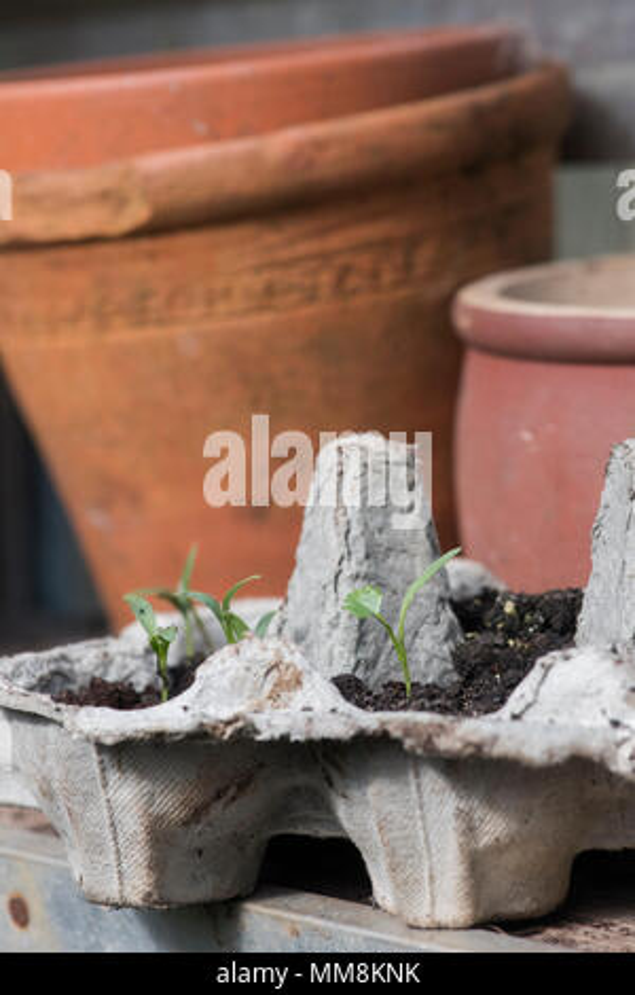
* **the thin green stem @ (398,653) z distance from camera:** 49 centimetres
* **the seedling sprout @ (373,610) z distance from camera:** 48 centimetres
